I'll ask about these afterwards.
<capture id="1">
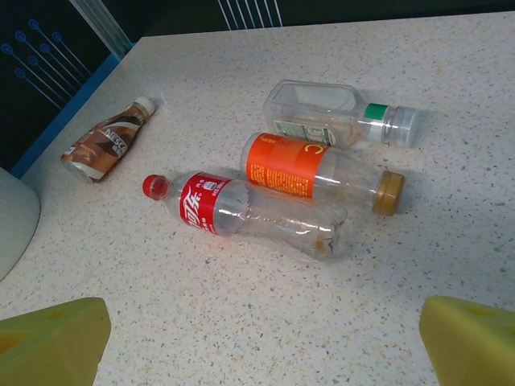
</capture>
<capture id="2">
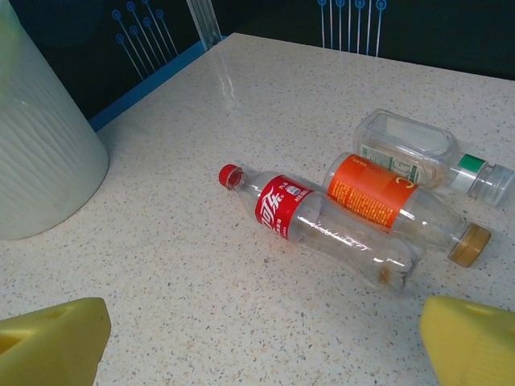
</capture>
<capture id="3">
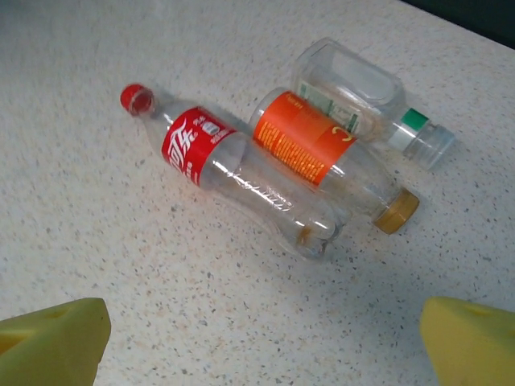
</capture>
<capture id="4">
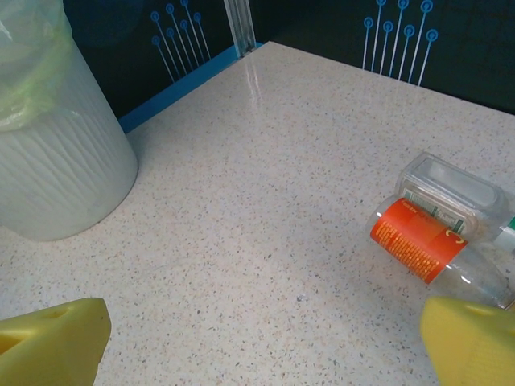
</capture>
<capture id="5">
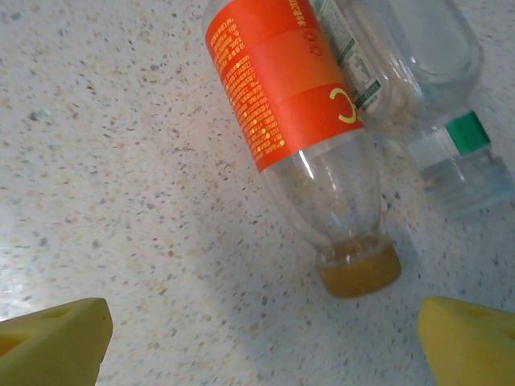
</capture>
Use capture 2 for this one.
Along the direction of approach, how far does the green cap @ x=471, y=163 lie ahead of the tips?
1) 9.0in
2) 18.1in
1) 9.0in
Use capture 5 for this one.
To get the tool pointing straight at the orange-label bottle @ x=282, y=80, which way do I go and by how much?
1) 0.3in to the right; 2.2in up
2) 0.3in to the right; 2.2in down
1) 0.3in to the right; 2.2in up
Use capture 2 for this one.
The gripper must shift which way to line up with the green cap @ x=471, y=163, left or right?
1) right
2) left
1) right
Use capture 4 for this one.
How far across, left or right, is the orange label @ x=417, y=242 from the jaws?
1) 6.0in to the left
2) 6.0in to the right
2) 6.0in to the right
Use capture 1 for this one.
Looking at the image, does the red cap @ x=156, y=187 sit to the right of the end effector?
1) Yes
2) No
2) No
